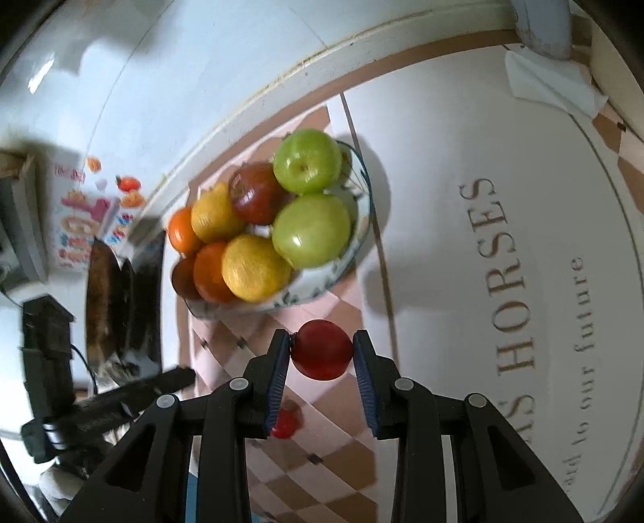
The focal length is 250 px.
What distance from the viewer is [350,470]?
0.17 metres

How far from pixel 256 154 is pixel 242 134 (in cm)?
6.7

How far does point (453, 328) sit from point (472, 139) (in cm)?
15.3

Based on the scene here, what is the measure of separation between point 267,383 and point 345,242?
12.0 cm

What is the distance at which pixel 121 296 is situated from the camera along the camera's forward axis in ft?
1.22

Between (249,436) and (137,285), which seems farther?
(137,285)

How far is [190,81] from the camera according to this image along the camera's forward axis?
220 mm

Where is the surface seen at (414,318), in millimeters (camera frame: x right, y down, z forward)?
(67, 32, 168)

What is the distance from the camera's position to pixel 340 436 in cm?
18.0

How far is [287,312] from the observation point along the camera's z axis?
0.757ft

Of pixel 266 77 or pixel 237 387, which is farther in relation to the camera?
pixel 266 77

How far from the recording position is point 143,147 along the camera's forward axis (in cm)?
30.4

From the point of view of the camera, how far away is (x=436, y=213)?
0.557 feet

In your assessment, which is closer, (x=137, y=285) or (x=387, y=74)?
(x=387, y=74)

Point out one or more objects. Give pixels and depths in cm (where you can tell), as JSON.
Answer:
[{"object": "pale wall", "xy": [181, 52]}, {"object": "colourful sticker sheet", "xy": [84, 209]}, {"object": "fruit bowl", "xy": [354, 241], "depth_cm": 17.6}, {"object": "folded white napkin", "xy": [552, 88]}, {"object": "bench", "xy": [462, 225], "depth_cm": 15.7}, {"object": "red tomato", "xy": [320, 349], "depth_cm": 11.1}]

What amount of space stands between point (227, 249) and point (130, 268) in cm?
40.1

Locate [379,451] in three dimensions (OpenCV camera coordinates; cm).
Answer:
(4.8, 14.3, 15.9)

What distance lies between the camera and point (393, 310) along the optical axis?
0.18 m
